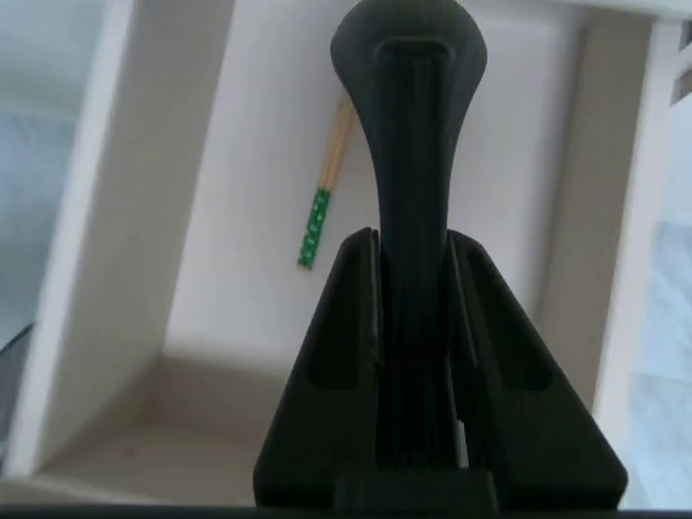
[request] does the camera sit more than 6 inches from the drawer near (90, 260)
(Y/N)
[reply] Y
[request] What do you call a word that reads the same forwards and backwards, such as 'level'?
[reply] A palindrome
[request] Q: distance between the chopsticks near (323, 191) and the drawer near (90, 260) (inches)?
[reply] 7.8 inches or so.
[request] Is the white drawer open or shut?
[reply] Open
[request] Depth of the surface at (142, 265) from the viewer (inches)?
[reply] About 14.9 inches from the camera.
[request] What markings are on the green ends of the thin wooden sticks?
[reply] Small white marks
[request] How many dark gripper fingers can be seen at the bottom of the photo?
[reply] There are two gripper fingers.
